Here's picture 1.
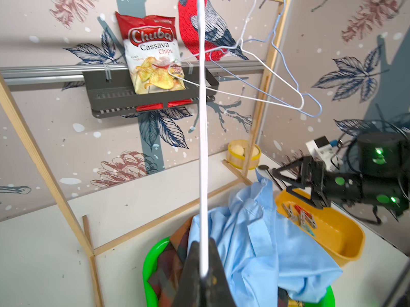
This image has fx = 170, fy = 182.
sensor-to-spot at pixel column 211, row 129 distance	92 cm
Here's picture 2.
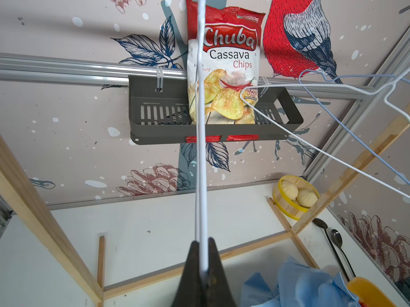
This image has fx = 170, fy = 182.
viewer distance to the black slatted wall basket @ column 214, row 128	35 cm
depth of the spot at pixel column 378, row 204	65 cm
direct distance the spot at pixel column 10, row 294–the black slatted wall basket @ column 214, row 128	58 cm
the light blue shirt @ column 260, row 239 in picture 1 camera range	35 cm
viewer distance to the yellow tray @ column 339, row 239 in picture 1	58 cm
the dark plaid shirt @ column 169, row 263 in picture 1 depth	39 cm
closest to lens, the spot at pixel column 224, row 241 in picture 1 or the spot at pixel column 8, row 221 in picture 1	The spot at pixel column 224, row 241 in picture 1
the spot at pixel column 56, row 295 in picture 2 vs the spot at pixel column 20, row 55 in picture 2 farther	The spot at pixel column 56, row 295 in picture 2
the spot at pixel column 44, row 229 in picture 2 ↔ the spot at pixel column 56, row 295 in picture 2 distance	34 cm
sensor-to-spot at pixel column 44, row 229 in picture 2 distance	20 cm
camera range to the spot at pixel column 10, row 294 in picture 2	38 cm
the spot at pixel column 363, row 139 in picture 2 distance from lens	68 cm
